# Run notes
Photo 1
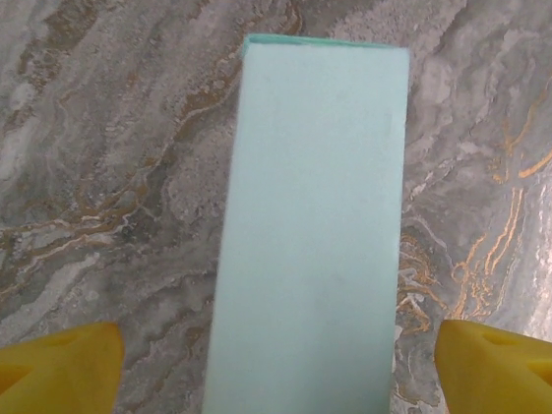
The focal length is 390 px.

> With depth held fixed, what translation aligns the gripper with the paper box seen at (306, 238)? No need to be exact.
Right 1 cm, up 3 cm
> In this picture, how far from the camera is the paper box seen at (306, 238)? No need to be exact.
9 cm
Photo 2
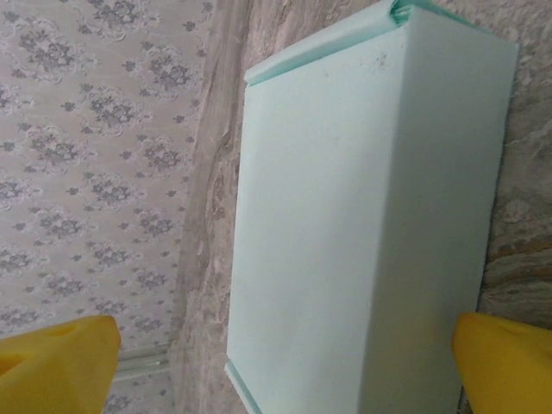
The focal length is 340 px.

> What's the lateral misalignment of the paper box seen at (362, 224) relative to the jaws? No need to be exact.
Right 2 cm
